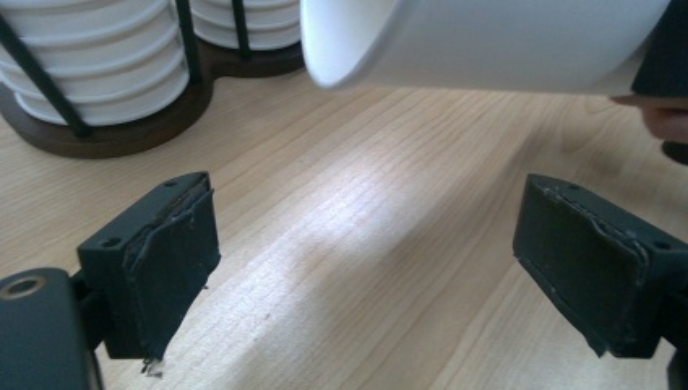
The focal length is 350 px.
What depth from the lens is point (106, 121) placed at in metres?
0.172

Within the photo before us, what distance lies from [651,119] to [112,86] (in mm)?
258

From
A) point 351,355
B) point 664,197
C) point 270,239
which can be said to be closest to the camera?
point 351,355

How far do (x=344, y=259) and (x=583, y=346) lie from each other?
11.2 centimetres

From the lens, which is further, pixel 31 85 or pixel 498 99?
pixel 498 99

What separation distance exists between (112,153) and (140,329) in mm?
143

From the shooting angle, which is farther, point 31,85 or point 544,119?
point 544,119

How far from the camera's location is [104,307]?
0.215 feet

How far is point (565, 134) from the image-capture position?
23.9 cm

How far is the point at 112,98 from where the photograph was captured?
0.165 m

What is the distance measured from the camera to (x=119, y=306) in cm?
6.6

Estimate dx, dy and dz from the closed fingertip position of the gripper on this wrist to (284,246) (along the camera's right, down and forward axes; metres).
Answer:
(-0.037, 0.022, 0.053)

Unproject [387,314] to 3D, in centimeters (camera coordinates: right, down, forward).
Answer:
(1.9, 5.2, 15.2)

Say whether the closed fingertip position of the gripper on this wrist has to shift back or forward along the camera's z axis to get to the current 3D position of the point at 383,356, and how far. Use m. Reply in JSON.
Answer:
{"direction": "forward", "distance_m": 0.030}

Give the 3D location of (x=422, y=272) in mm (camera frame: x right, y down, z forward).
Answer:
(37, 36, 166)

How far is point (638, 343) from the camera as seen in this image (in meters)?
0.058

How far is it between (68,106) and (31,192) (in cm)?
4.5

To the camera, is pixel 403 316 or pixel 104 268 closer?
pixel 104 268

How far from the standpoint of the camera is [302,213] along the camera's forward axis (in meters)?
0.176

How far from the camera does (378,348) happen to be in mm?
143

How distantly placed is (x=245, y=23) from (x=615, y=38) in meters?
0.191

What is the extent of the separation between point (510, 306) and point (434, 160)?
90 millimetres

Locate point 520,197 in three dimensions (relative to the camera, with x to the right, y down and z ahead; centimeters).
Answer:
(10.1, 0.1, 20.1)

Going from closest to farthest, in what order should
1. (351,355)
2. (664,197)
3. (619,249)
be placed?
1. (619,249)
2. (351,355)
3. (664,197)

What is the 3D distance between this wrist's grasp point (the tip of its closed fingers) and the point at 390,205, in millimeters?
76

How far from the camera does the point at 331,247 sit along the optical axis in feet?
0.549

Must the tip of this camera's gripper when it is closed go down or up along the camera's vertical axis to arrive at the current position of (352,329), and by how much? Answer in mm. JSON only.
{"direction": "down", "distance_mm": 54}
